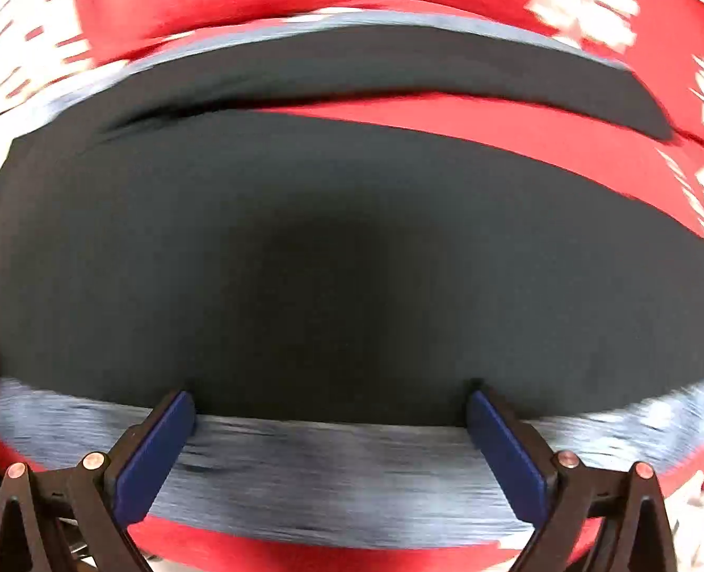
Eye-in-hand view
how far is the spot at (433, 99) from the spot at (362, 29) in real life
I need it in m. Reply in plain English. -> 0.113 m or so.
distance the spot at (491, 138) and the spot at (370, 63)
I need it in m. Reply in plain English. -> Just about 0.089 m.
Kindly provide the distance between the spot at (517, 87) and the spot at (524, 509). I need it in m. Reply in plain English. -> Looks like 0.246 m.
What is the depth value of the spot at (433, 99) (m)? Reply in plain English. -> The camera is 0.175 m from the spot at (433, 99).
